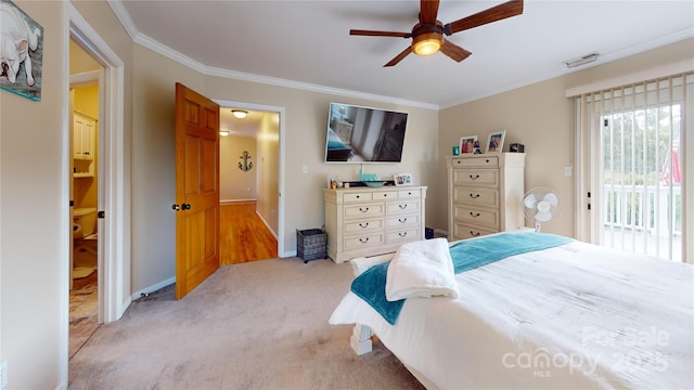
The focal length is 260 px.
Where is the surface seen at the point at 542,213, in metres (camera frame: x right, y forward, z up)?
(2.14, 2.85, -0.21)

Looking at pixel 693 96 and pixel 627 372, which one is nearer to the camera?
pixel 627 372

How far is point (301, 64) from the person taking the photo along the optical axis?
3.01 metres

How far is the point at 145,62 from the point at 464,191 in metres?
4.07

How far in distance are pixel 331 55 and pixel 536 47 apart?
2081 millimetres

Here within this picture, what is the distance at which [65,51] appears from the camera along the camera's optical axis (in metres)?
1.38

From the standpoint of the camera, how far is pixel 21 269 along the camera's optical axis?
1.13 m

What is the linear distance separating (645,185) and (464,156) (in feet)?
5.88

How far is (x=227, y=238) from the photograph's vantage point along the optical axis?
15.3 feet

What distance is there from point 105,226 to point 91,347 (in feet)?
2.74

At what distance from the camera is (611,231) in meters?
2.86

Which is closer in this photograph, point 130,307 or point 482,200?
point 130,307

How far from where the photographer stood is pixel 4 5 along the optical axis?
1002mm

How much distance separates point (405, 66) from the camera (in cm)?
308

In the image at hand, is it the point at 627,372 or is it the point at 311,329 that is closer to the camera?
the point at 627,372

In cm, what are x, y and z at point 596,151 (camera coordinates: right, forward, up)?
(281, 292, 49)

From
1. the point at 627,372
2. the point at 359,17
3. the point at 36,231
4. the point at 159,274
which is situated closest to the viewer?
the point at 627,372

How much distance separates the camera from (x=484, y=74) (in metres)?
3.31

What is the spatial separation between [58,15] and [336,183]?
285cm

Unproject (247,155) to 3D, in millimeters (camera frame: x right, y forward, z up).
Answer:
(-3566, 9344, 1423)

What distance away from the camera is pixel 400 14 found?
81.5 inches

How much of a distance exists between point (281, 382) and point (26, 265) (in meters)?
1.32

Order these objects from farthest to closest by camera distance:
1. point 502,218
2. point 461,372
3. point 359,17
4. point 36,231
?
point 502,218 → point 359,17 → point 36,231 → point 461,372
